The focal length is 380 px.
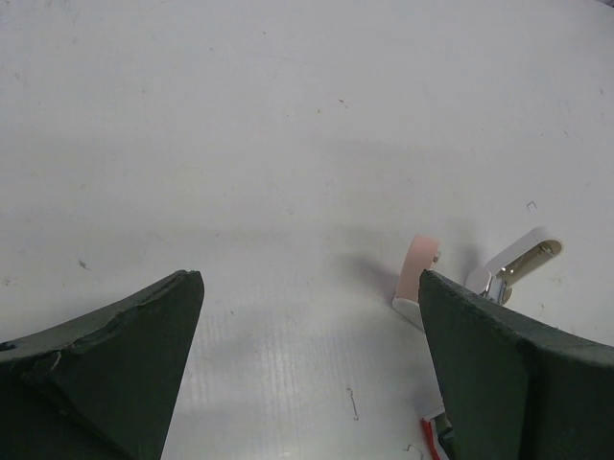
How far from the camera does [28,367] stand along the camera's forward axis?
6.1cm

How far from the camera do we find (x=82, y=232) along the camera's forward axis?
216 mm

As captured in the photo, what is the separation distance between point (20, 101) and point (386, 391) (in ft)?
0.981

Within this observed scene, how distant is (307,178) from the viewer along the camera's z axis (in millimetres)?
289

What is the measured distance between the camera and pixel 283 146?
0.951 ft

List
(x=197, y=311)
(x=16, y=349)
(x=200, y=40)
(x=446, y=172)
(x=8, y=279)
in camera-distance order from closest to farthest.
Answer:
(x=16, y=349)
(x=197, y=311)
(x=8, y=279)
(x=200, y=40)
(x=446, y=172)

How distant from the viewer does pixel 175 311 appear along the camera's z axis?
0.124 meters

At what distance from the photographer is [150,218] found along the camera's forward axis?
233 millimetres

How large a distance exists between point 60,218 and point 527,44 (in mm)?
568

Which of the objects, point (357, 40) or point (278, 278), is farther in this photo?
point (357, 40)

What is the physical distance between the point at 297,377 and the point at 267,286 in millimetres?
61

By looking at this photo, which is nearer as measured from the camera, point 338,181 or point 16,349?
point 16,349

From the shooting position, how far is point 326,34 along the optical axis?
0.348 meters

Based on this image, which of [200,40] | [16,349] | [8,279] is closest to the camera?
[16,349]

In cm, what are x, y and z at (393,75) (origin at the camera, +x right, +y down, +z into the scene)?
(8.5, -15.5, 36.6)

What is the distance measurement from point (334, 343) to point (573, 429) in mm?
200

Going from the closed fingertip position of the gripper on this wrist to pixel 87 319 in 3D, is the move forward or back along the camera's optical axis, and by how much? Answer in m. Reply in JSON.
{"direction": "back", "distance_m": 0.056}

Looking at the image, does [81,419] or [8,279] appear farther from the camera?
[8,279]

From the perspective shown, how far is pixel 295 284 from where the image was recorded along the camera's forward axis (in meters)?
0.258

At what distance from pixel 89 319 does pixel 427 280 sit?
0.108m

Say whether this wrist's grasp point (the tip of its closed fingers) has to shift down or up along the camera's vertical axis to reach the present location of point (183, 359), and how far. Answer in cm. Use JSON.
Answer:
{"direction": "down", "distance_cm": 2.6}

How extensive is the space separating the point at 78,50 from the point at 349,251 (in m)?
0.233

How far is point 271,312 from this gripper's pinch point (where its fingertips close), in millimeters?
104

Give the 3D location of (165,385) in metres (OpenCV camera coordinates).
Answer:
(-0.044, 0.047, 0.116)

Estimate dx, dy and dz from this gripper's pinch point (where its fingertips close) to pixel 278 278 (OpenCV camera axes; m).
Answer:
(-0.019, 0.012, 0.105)

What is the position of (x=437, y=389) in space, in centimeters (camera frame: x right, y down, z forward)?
(9.6, 11.5, 27.6)

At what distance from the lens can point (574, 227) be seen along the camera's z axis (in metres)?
0.406
